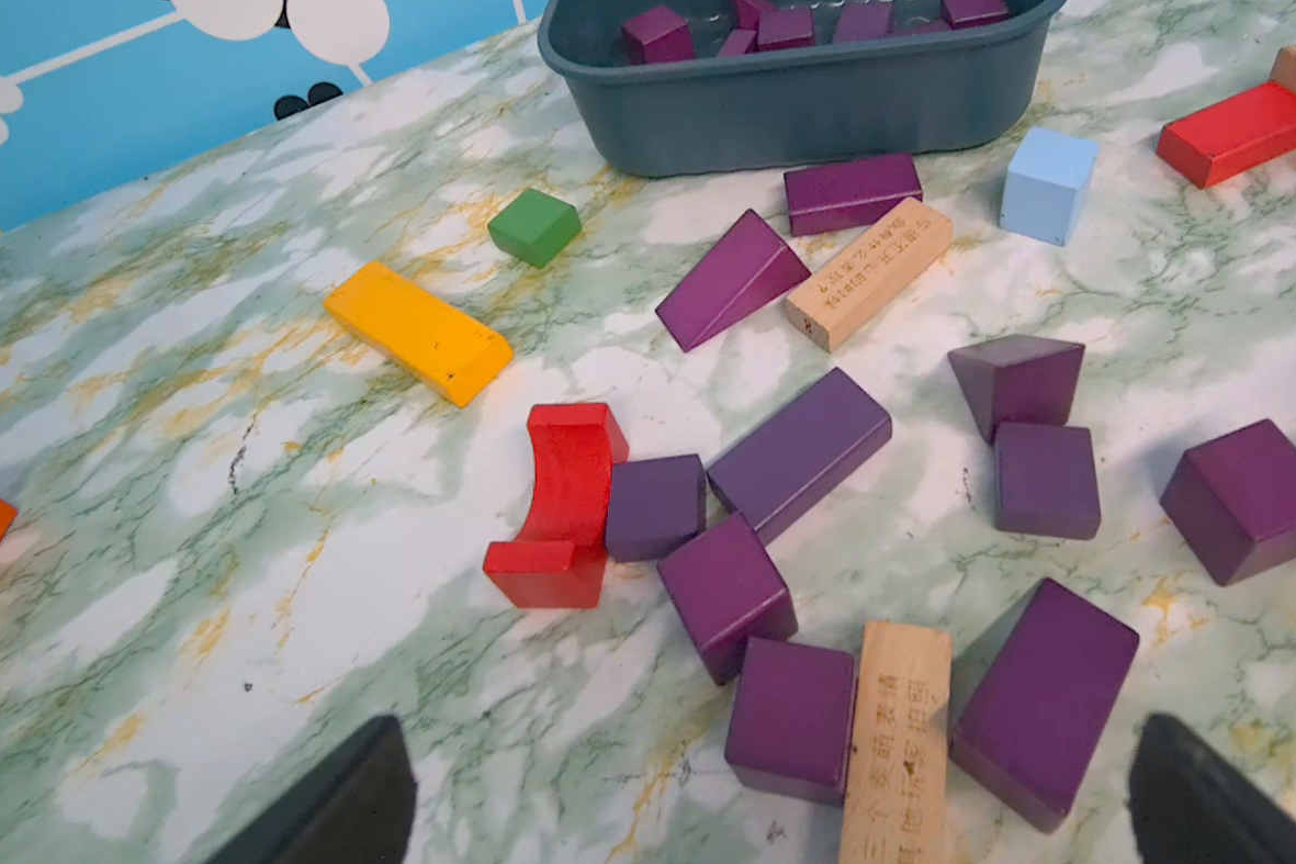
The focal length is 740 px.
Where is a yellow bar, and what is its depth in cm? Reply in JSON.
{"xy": [451, 351], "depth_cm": 30.1}
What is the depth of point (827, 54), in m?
0.303
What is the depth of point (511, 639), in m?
0.239
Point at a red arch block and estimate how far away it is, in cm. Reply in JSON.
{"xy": [547, 565], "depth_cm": 22.3}
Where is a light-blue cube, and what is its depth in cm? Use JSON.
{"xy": [1051, 164], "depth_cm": 30.0}
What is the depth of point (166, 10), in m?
0.417
